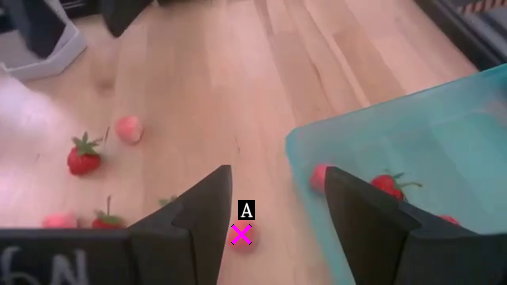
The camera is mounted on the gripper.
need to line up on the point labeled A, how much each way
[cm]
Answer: You'd go 2.1 centimeters to the left and 10.3 centimeters down.
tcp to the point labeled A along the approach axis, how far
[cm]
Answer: Approximately 9.0 centimeters.
